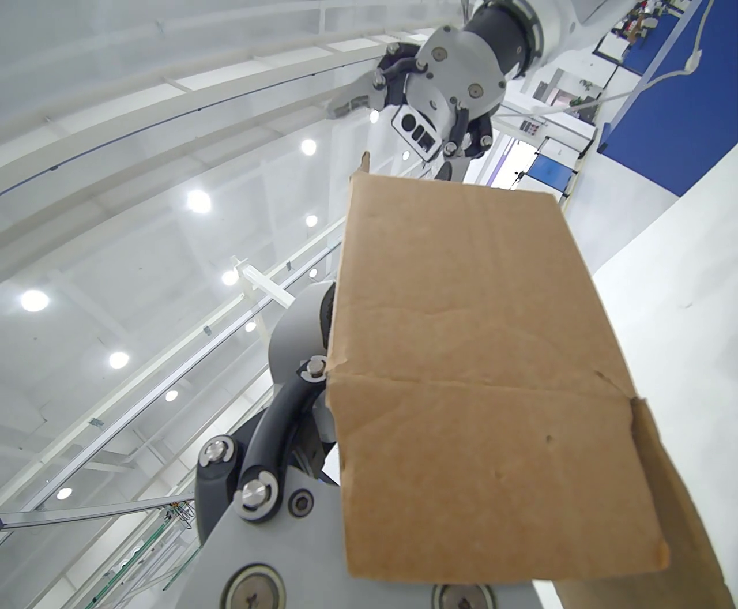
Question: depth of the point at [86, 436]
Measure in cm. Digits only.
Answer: 348.3

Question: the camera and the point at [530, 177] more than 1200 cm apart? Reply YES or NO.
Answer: NO

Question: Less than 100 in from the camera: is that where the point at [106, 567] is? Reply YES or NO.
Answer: NO

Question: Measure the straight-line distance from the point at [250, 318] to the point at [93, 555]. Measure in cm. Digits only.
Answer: 526.6

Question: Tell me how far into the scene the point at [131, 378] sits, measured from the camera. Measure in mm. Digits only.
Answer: 3869

